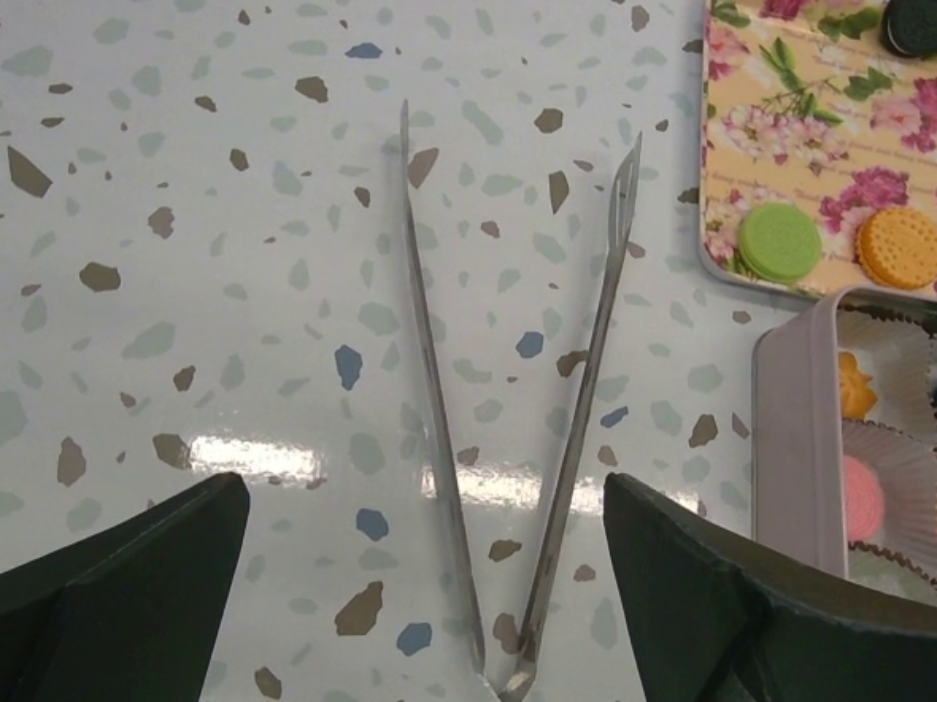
<question>Suppose the image is a map with north at the bottom. Is the pink cookie at 864,496 north of the green cookie at 780,239?
[A] no [B] yes</question>
<answer>B</answer>
<question>A person stands in front of the camera, facing it. Which of their hands, left or right, is nearer to the green cookie at 780,239?
[A] right [B] left</question>
<answer>B</answer>
<question>To reach the floral tray at 821,123 from the image centre, should the gripper move towards or away from the image's left edge?
[A] away from [B] towards</question>
<answer>A</answer>
